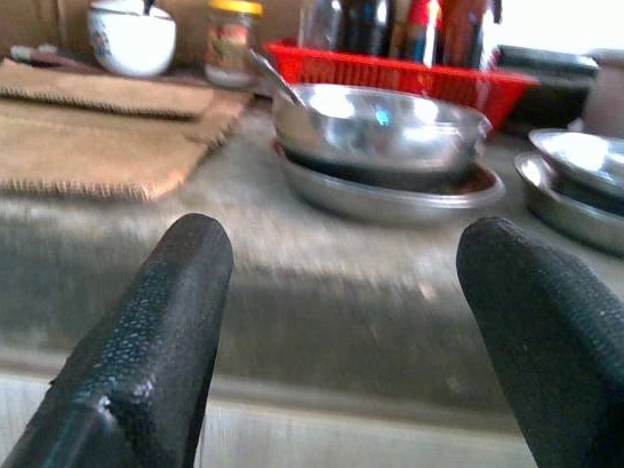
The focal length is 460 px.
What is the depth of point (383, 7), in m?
0.553
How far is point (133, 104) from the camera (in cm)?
48.7
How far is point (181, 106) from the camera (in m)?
0.505
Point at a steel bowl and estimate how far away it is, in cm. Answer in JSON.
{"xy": [370, 136], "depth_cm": 27.3}
